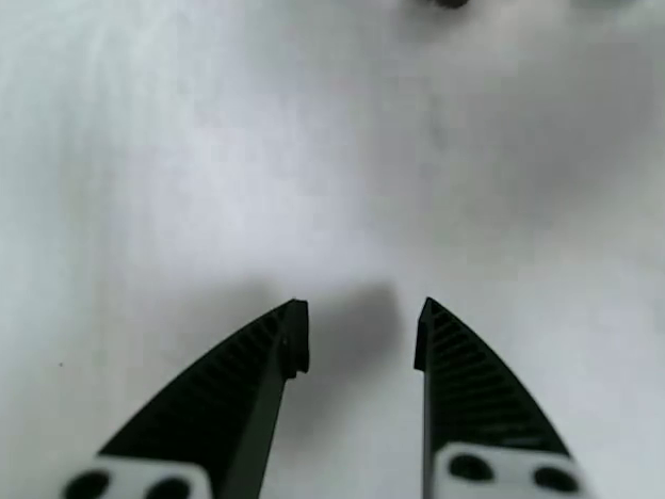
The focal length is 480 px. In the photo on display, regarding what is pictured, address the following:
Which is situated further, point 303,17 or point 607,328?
point 303,17

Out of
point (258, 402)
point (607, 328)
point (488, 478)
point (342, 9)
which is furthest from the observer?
point (342, 9)

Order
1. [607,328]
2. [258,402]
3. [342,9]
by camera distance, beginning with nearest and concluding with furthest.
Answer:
[258,402], [607,328], [342,9]

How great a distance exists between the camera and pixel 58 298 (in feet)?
0.51

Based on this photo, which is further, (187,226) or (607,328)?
(187,226)

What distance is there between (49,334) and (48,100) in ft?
0.26

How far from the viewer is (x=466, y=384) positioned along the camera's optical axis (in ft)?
0.32

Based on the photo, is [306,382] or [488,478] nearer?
[488,478]

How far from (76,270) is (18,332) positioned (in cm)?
2.8

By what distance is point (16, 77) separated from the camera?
0.554ft

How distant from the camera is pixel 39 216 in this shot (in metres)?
0.16

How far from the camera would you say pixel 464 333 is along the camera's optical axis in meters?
0.12

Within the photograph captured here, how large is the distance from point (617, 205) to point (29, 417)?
187 millimetres

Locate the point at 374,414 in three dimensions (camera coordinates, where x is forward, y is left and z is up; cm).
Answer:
(13.6, -1.2, -4.6)

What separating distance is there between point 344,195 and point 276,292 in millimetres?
36

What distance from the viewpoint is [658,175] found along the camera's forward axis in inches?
5.16

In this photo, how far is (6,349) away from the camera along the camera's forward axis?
0.517 ft

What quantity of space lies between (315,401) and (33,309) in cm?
9.8

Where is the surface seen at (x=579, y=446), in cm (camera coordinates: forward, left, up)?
(12.6, -6.4, -5.1)

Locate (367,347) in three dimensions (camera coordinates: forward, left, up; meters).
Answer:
(0.138, -0.010, -0.028)

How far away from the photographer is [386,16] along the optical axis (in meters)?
0.15

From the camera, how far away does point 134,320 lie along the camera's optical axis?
0.496 feet

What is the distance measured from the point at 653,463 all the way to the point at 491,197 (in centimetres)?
8.0
